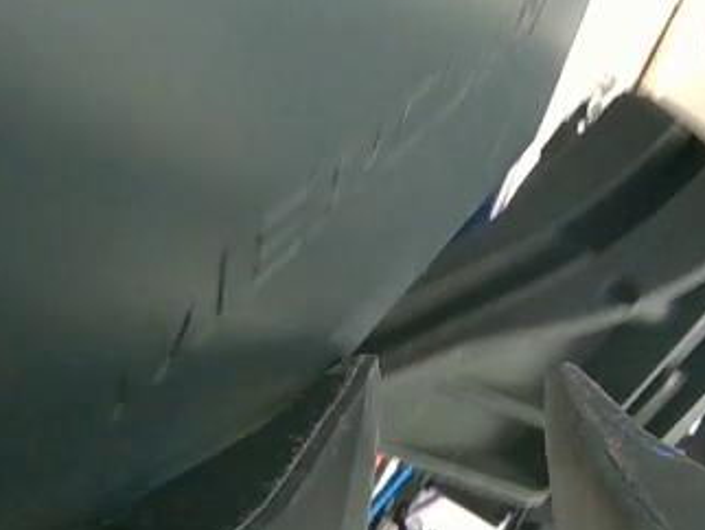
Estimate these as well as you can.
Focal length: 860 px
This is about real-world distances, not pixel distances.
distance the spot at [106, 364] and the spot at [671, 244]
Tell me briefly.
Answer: I'd say 14.8 centimetres.
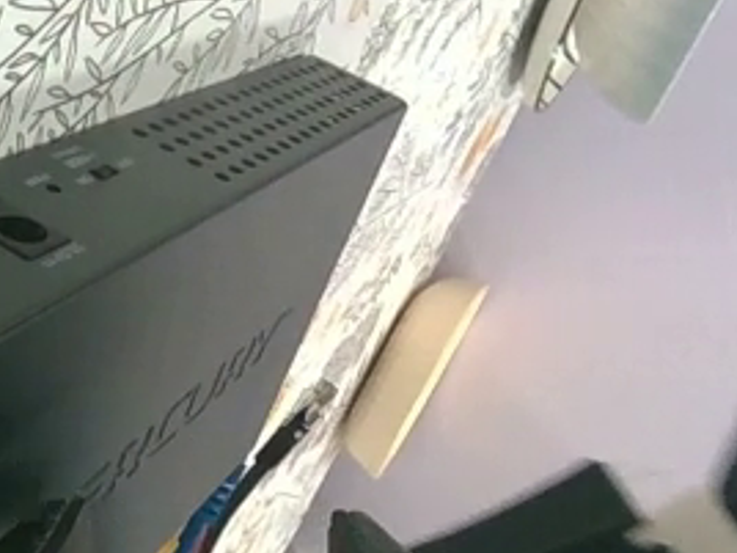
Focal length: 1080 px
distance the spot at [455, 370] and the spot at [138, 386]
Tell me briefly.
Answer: I'd say 61.9 centimetres.
